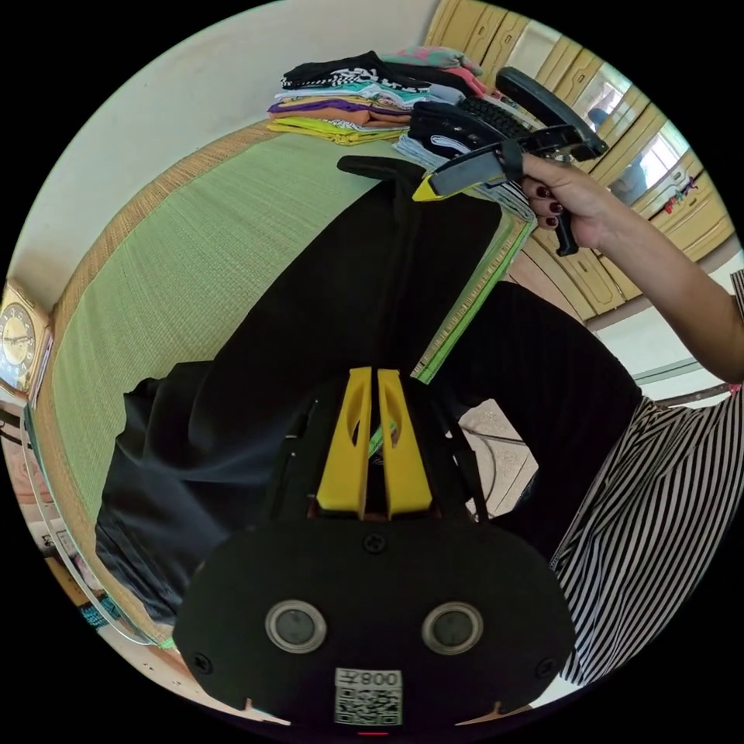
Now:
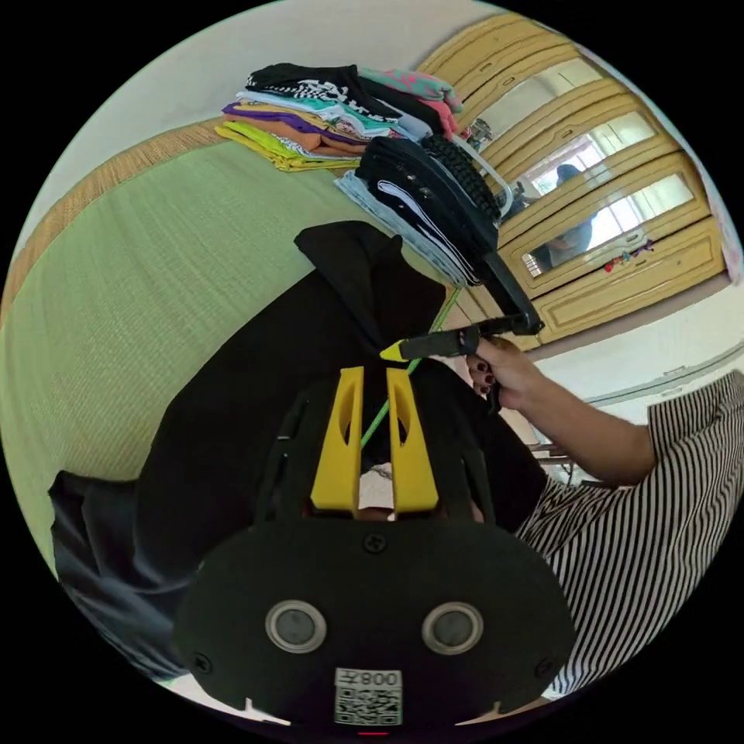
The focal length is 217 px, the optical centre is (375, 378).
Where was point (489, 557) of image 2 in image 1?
on the gripper
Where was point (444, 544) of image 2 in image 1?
on the gripper
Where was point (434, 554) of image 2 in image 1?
on the gripper
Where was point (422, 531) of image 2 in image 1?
on the gripper
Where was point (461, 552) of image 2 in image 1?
on the gripper
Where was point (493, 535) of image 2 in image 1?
on the gripper
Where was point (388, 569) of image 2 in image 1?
on the gripper
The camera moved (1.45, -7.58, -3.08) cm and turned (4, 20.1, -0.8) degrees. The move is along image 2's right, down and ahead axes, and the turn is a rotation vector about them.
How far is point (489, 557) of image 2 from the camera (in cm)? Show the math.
Match in image 1: it moves with the camera, so can't triangulate
Depth by eye ≈ 4.1 cm
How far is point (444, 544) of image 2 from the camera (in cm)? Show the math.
Match in image 1: it moves with the camera, so can't triangulate
Depth by eye ≈ 4.6 cm
